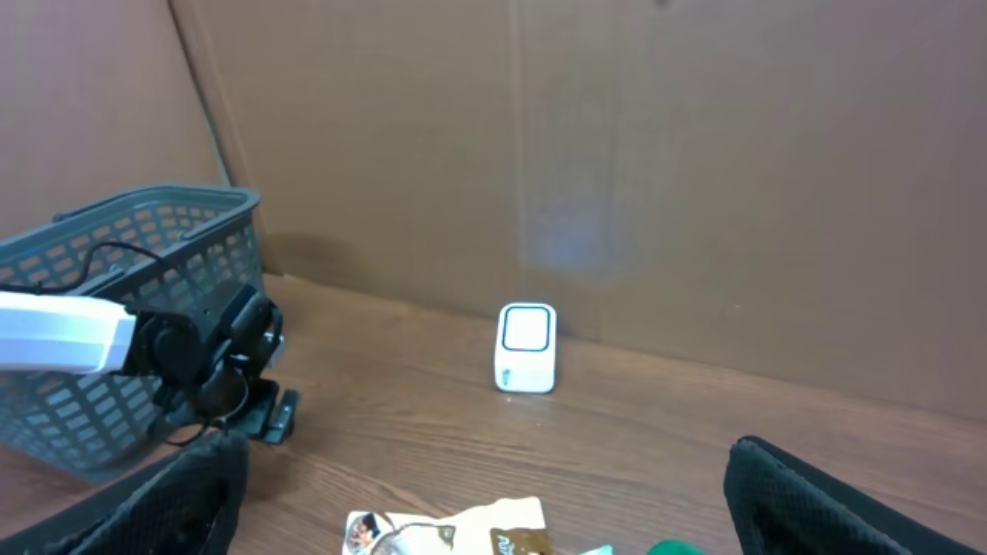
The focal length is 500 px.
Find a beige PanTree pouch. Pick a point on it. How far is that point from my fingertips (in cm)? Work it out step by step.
Where the fingertips would meet: at (488, 458), depth: about 9.5 cm
Beige PanTree pouch: at (498, 529), depth: about 55.5 cm
Forward = object depth - fingertip depth = 55.5 - 9.5 = 46.0 cm
Right of the fingertips: about 1.1 cm
Down from the fingertips: about 24.9 cm
Total distance = sqrt(forward^2 + right^2 + down^2) = sqrt(46.0^2 + 1.1^2 + 24.9^2) = 52.3 cm
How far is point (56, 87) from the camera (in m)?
0.872
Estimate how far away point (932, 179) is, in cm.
55.5
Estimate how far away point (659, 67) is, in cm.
62.3
